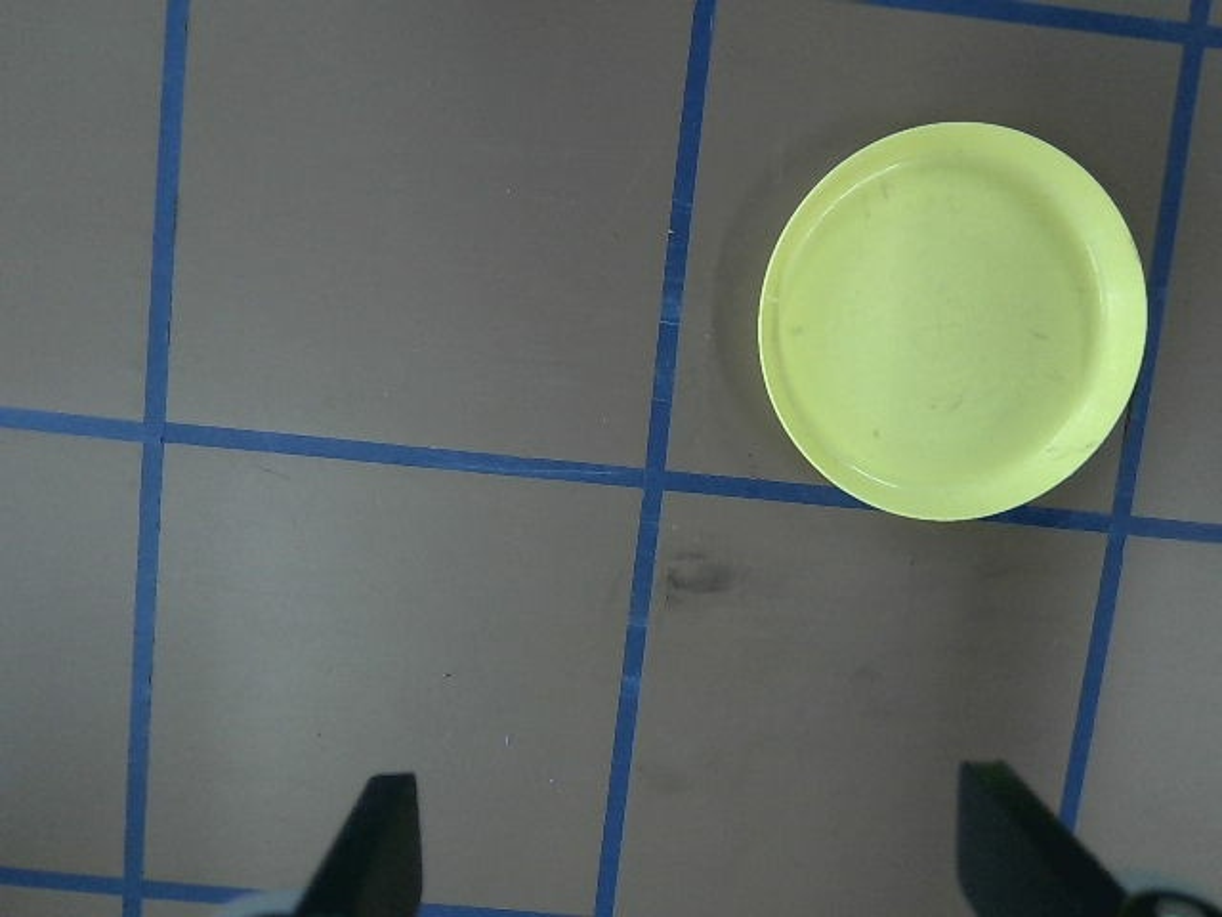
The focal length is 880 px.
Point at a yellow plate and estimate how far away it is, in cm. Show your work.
Pixel: (951, 304)
Edge pixels: (951, 123), (951, 518)
Size in the image = 518 - 123 = 395 px
True size ≈ 18.6 cm
Distance from the camera = focal length · true size / size in the image = 880 · 18.6 / 395 = 41.4 cm
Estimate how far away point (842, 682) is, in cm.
45.3
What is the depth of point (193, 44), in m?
0.407
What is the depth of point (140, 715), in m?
0.444
